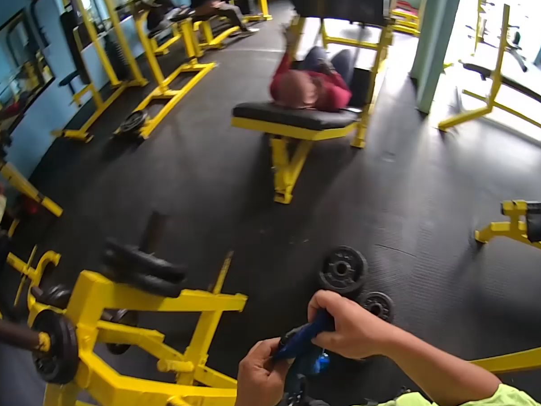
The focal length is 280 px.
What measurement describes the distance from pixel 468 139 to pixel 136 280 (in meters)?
2.27

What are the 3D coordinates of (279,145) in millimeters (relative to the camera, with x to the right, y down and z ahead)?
(43, -285, 1369)

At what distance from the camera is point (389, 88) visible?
220.1 cm

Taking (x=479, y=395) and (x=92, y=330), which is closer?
(x=479, y=395)

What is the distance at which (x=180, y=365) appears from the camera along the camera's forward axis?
867 mm

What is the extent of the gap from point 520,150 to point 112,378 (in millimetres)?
2713

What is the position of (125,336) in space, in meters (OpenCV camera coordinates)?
(-0.631, 0.524, 0.937)

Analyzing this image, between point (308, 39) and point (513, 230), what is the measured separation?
6.410 feet

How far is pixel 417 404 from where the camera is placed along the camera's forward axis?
0.30 meters

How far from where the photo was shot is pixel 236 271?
62.98 inches

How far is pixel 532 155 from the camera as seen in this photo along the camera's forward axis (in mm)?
1517

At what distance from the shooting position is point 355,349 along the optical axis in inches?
11.29

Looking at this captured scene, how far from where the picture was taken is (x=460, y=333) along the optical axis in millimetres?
1144

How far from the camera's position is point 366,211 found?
157.0 cm

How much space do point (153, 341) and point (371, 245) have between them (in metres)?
1.19

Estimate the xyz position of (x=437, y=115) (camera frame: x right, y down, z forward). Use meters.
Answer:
(1.345, -0.775, 1.916)

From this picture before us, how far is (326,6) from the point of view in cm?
194.2

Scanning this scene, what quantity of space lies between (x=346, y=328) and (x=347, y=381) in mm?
1827

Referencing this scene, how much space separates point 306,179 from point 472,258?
1.16 m
